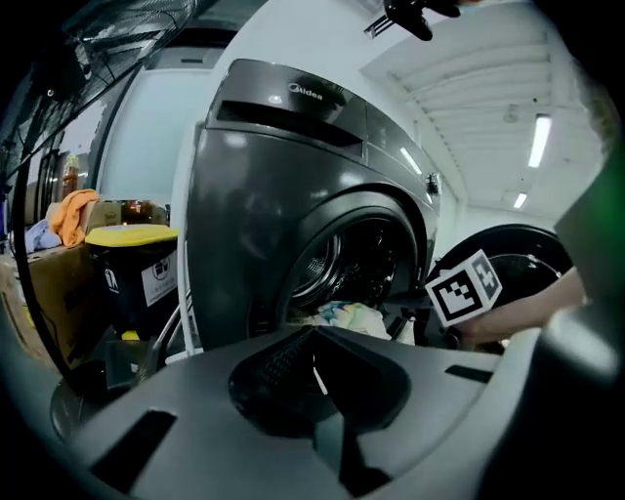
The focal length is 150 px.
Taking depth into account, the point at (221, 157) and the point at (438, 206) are 543 millimetres apart.
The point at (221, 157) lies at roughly 118 millimetres from the camera.
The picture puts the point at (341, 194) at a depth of 186 millimetres.
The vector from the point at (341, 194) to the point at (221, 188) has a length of 142 millimetres.
